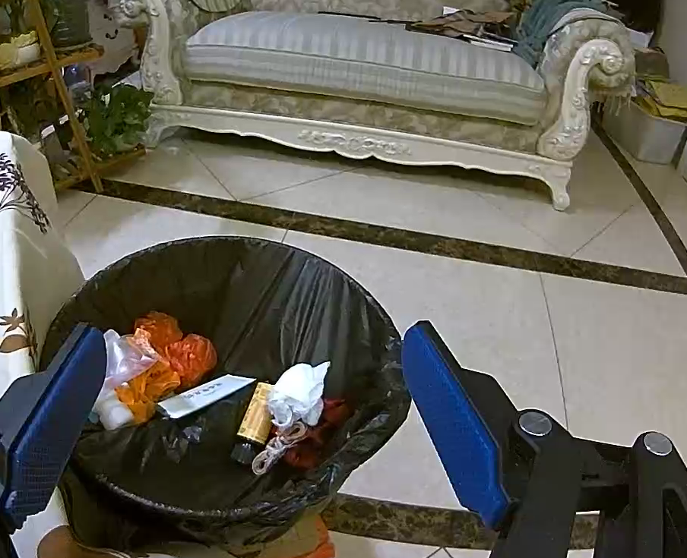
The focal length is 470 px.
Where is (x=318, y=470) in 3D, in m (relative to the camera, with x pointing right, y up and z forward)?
(-0.011, -0.119, 0.275)

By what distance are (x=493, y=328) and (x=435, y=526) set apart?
545mm

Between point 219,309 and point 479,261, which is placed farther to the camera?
point 479,261

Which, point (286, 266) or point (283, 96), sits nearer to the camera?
point (286, 266)

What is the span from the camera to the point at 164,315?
0.43 m

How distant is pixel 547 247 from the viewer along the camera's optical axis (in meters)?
1.43

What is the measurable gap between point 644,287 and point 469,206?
685mm

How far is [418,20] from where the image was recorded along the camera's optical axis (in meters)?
1.75

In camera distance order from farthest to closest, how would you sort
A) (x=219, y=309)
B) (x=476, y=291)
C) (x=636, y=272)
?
(x=636, y=272) > (x=476, y=291) > (x=219, y=309)

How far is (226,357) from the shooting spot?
16.98 inches

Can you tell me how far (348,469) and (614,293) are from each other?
1314 millimetres

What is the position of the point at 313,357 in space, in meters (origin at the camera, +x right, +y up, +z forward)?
(-0.024, -0.068, 0.401)

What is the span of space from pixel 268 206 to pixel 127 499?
1.28 m

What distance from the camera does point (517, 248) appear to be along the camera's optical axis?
1414 millimetres

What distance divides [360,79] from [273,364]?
1.22 m

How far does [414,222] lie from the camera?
4.833 ft

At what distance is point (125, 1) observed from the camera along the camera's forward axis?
4.351 feet

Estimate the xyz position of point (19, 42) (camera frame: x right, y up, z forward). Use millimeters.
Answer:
(-895, 651, 959)

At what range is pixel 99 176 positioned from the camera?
1.49 m

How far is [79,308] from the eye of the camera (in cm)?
35.2

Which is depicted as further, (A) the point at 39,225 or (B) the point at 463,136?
(B) the point at 463,136

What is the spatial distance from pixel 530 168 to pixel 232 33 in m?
1.15

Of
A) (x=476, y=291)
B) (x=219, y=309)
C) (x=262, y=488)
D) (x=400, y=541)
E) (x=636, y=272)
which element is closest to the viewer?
(x=262, y=488)
